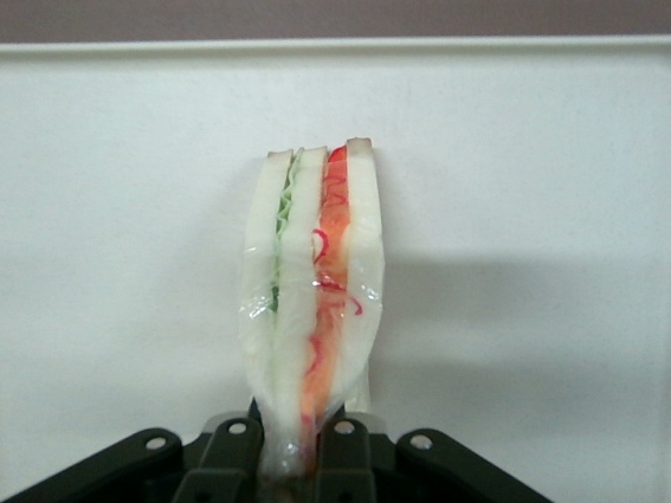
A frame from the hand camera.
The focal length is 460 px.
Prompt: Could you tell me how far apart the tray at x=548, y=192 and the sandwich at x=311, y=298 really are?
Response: 13.6 centimeters

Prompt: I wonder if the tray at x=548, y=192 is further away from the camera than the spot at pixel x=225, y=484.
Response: yes

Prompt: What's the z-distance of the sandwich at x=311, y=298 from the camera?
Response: 14.6 centimeters

